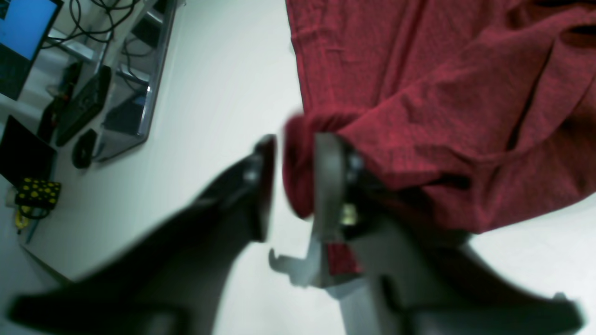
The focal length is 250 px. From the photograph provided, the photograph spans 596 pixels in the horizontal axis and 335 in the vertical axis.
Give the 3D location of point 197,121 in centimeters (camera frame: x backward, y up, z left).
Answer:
(-34.6, 6.7, 14.4)

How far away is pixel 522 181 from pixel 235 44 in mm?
333

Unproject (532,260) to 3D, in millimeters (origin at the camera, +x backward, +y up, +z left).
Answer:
(-109, -40, -101)

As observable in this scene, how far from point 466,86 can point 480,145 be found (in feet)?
0.113

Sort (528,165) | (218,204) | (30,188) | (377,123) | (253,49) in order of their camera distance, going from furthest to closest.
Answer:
(30,188), (253,49), (377,123), (528,165), (218,204)

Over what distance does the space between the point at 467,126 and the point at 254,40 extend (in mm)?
260

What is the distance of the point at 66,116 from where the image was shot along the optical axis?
0.728 metres

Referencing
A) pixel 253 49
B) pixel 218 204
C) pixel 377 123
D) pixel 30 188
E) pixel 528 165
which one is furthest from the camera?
pixel 30 188

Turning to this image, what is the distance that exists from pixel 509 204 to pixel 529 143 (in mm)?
30

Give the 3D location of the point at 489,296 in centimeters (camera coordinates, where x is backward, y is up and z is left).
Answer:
(-4.6, -2.3, -3.4)

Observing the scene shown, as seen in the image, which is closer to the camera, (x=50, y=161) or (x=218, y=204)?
(x=218, y=204)

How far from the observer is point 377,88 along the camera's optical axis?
18.6 centimetres

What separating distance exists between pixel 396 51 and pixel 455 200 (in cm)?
11.4

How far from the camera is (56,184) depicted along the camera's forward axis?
67.7 centimetres

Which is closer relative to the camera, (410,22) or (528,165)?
(528,165)

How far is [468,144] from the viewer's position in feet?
0.425

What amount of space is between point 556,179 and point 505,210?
22 millimetres

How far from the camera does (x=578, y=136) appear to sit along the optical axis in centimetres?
10.3

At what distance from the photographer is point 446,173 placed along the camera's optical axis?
0.133 meters

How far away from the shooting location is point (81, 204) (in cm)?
55.8

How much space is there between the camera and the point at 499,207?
0.377ft

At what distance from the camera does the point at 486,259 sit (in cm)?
12.0
